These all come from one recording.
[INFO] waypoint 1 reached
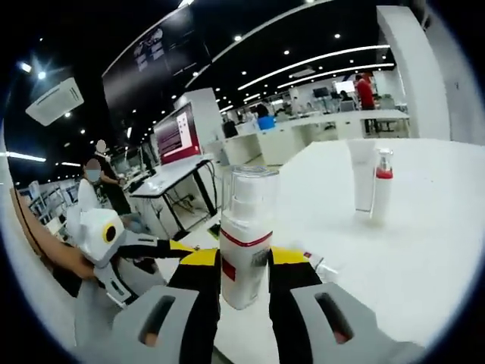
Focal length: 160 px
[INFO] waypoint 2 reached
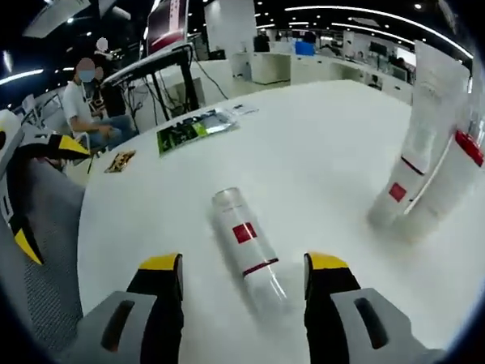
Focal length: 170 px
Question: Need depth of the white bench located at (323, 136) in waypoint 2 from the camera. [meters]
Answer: Close to 0.26m.

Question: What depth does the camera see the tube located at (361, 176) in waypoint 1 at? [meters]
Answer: Approximately 0.25m.

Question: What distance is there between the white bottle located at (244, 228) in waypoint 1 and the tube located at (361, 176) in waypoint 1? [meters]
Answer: 0.29m or so.

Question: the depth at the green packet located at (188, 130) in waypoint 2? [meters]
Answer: Close to 0.32m.

